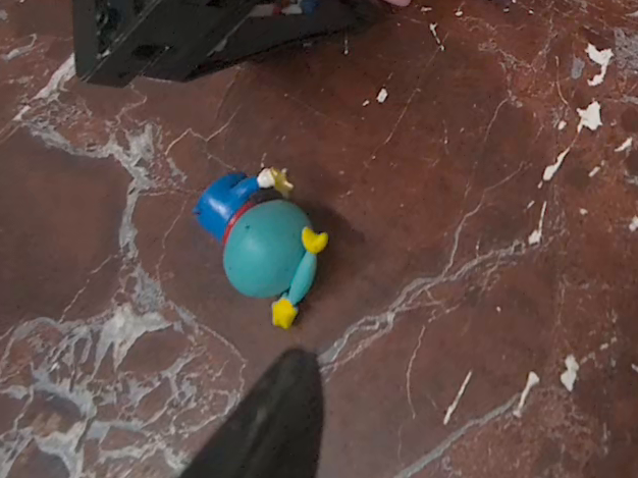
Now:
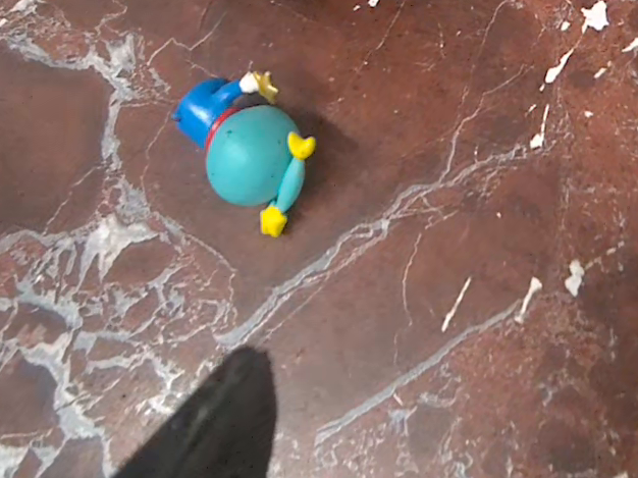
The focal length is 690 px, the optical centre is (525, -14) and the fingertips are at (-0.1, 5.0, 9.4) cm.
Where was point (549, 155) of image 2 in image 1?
[546, 251]
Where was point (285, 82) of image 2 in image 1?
[299, 175]
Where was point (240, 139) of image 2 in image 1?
[257, 233]
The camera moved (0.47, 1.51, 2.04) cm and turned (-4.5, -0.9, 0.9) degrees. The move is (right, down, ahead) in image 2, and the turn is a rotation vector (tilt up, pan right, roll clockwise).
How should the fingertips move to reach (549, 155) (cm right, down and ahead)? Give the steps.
Same point in image 1: (546, 251)
Lens distortion: small, but non-square pixels can throw off triangulation
Depth ≈ 22.3 cm
Right of the camera ≈ 0.8 cm
Down from the camera ≈ 5.1 cm
From the fingertips = (right, down, depth) − fingertips = (0.8, 5.1, 22.3) − (-0.1, 5.0, 9.4) = (0.9, 0.1, 12.9) cm
Between the fingers? no
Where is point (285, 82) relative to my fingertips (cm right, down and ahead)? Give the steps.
Same point in image 1: (299, 175)
Lens distortion: small, but non-square pixels can throw off triangulation
Depth ≈ 24.9 cm
Right of the camera ≈ -8.6 cm
Down from the camera ≈ 3.2 cm
From the fingertips = (right, down, depth) − fingertips = (-8.6, 3.2, 24.9) − (-0.1, 5.0, 9.4) = (-8.5, -1.8, 15.5) cm
Between the fingers? no
